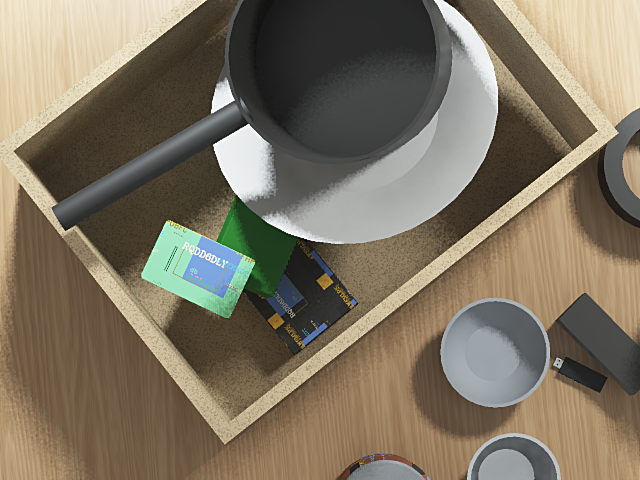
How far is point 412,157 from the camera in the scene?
74.22 inches

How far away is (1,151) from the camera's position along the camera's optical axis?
1.85 meters

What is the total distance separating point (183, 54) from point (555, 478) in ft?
1.58

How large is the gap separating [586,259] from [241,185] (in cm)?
32.6

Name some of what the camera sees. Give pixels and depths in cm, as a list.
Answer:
- bowl (495,352): 200.3 cm
- plug (580,373): 199.9 cm

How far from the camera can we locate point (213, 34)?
2.02m

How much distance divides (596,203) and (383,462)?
31.2cm

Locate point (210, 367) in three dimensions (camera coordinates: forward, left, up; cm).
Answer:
(200.4, 9.5, -11.0)

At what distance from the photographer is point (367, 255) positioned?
201.1 cm

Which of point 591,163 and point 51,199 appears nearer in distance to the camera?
point 51,199

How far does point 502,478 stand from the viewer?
6.547ft

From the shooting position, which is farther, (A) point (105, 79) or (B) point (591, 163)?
(B) point (591, 163)

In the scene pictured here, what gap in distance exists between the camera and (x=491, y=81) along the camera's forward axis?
74.06 inches

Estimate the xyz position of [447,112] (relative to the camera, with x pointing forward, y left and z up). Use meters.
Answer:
(1.891, -0.104, 0.104)

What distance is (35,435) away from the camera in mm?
2003

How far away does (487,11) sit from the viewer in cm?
191.6

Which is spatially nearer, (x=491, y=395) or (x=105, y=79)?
(x=105, y=79)

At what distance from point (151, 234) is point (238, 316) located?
104mm
